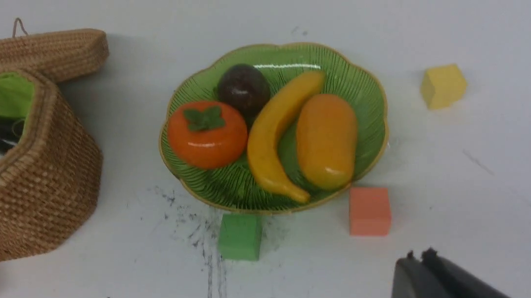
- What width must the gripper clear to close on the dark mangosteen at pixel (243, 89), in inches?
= 2.3
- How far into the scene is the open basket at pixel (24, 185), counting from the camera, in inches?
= 16.0
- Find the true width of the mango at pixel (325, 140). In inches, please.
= 2.4
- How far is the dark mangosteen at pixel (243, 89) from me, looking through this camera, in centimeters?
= 49.8
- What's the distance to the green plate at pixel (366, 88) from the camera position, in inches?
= 19.7
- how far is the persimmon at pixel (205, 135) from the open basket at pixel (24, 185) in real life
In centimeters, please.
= 17.6
